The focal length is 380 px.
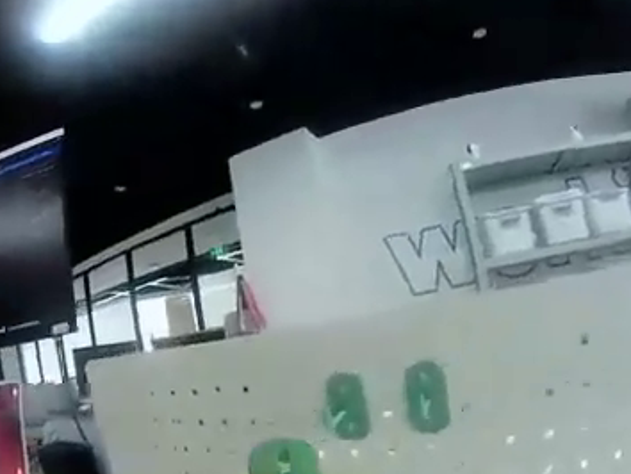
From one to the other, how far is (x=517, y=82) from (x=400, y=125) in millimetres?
1131

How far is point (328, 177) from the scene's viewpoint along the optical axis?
9.936 ft

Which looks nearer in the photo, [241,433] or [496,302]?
[496,302]

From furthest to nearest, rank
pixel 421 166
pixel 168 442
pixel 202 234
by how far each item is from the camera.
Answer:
1. pixel 202 234
2. pixel 421 166
3. pixel 168 442

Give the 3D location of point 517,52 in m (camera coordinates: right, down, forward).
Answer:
(1.522, -1.464, 2.316)

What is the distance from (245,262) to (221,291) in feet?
3.317

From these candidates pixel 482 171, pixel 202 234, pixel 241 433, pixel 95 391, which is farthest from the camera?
pixel 202 234

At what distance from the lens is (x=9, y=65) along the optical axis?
1.555 meters

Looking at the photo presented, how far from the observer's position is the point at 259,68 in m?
2.410

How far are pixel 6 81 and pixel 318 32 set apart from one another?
6.600ft

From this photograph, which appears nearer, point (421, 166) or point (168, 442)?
point (168, 442)

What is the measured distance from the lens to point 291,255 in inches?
113.95

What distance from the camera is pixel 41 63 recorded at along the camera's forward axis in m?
1.686

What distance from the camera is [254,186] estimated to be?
3094 mm

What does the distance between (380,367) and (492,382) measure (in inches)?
2.79

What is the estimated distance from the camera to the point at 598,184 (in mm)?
2197

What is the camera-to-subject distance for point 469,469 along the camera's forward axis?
18.7 cm

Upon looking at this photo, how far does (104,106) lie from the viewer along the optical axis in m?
2.284

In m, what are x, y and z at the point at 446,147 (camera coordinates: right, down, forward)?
(0.988, -0.709, 2.697)

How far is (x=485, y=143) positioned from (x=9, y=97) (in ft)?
10.996

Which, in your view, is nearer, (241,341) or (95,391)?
(241,341)

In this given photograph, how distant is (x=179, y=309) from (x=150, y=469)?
4049 mm

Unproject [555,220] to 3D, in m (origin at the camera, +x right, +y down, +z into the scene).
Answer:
(1.317, -0.153, 1.782)
